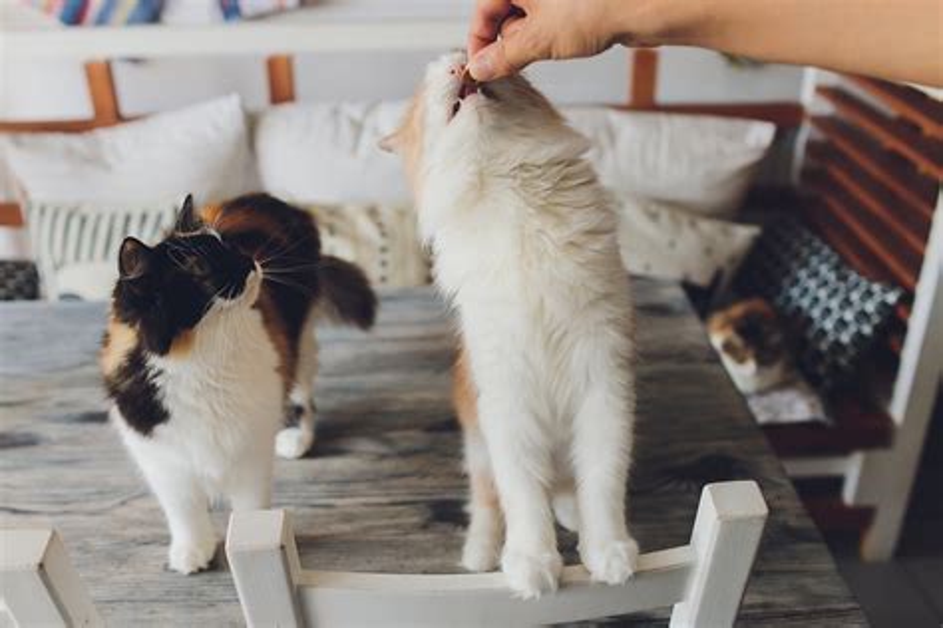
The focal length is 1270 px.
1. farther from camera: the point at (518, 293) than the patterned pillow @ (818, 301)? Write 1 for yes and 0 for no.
0
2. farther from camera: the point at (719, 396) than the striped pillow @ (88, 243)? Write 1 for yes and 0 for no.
0
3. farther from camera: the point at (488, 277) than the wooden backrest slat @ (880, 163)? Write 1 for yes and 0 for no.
0
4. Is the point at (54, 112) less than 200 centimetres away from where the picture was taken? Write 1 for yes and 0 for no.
0
